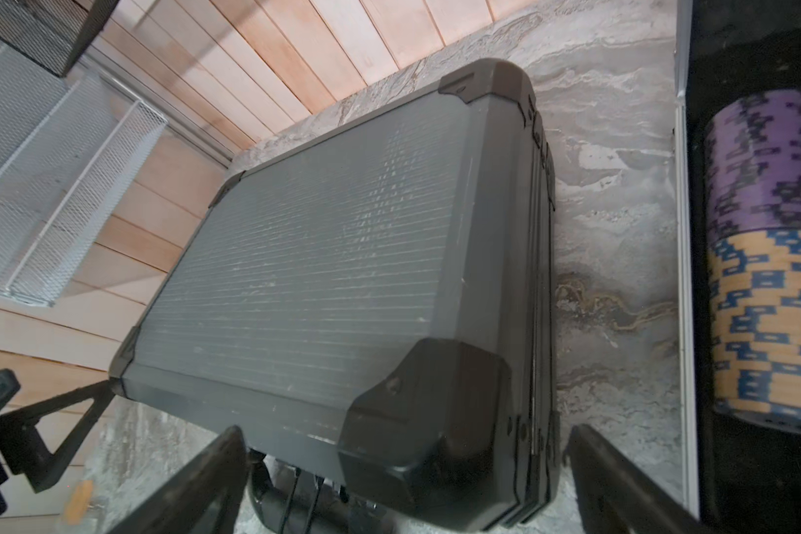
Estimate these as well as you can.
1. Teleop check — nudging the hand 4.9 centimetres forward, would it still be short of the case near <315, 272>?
yes
